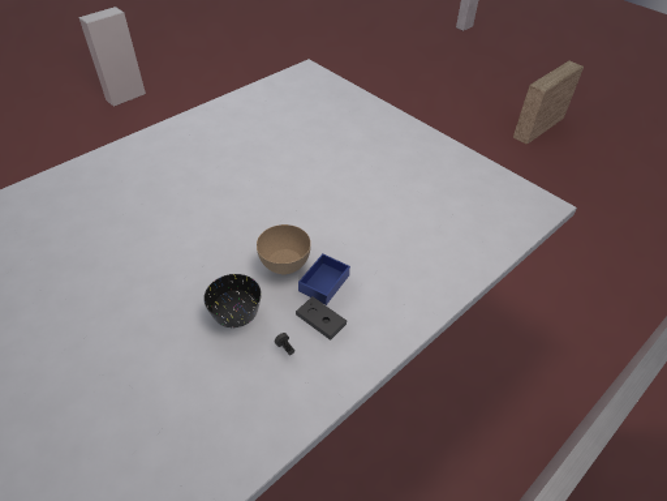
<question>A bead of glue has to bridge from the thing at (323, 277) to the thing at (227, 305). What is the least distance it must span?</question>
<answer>8.7 cm</answer>
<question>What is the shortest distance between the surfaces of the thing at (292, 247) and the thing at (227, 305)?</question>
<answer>4.8 cm</answer>
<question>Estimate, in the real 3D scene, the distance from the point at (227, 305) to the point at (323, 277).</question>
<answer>22.8 cm</answer>
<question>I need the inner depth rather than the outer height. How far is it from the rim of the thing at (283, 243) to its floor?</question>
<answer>6.1 cm</answer>
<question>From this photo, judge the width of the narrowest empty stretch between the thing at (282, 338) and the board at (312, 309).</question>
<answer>5.7 cm</answer>
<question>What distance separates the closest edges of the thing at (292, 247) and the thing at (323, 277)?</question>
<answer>1.6 cm</answer>
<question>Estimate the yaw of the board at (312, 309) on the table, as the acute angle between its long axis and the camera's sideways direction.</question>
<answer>40 deg</answer>
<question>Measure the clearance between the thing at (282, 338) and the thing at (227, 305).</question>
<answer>7.4 cm</answer>
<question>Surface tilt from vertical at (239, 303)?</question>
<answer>90 deg</answer>
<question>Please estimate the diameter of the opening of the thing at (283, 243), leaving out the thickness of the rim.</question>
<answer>12.1 cm</answer>
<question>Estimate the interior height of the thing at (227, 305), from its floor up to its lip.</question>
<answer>4.4 cm</answer>
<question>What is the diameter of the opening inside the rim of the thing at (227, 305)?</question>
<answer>11.8 cm</answer>
